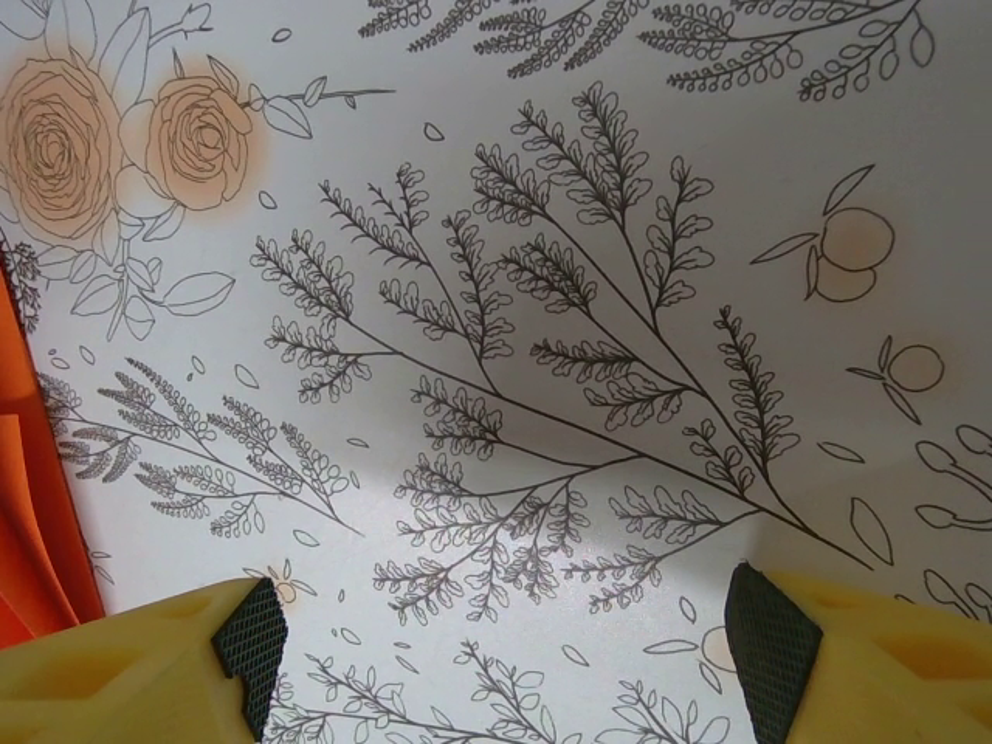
what depth is the plane at x=24, y=512 at
Answer in a sentence. -> Looking through the camera, the plane at x=24, y=512 is about 15.0 cm away.
What's the left-right separation from the fingertips to the plane at x=24, y=512? Answer in a sentence. -> Measured left/right from the fingertips, the plane at x=24, y=512 sits 12.1 cm to the left.
